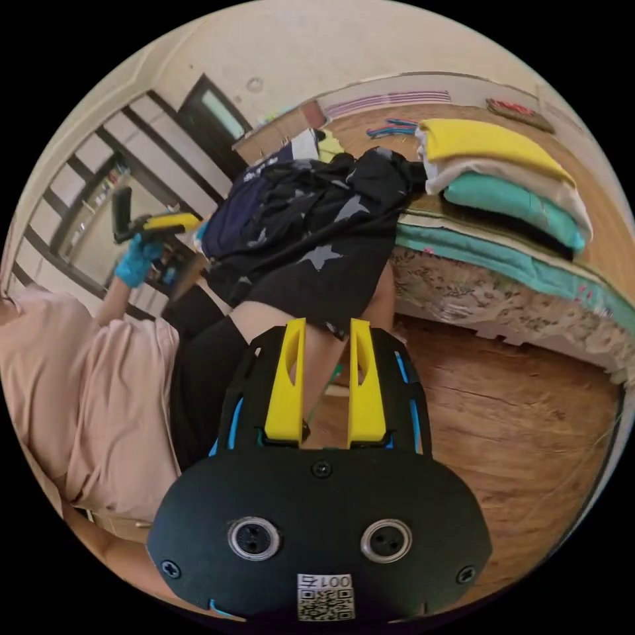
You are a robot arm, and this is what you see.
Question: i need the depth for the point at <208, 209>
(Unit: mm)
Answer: The point at <208, 209> sits about 2292 millimetres away.

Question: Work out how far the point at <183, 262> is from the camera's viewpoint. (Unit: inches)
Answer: Around 96.0 inches.

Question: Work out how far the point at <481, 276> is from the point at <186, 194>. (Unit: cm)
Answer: About 336.2 centimetres apart.

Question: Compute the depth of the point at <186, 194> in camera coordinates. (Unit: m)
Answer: Estimated at 1.939 metres.

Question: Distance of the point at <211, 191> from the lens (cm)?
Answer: Somewhere near 218.6 centimetres.

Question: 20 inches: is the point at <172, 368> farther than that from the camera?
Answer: No

